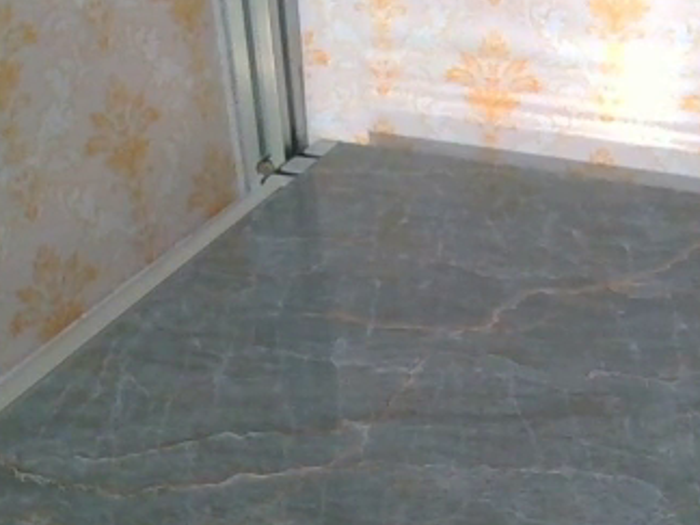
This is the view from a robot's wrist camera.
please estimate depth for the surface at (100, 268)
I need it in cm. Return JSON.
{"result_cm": 47.3}
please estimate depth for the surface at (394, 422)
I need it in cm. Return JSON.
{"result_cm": 29.7}
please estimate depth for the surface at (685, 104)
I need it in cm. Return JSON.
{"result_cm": 46.6}
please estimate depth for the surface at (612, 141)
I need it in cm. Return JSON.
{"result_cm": 49.4}
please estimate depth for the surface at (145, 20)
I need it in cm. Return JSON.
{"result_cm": 47.4}
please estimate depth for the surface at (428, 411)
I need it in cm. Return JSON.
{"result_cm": 30.0}
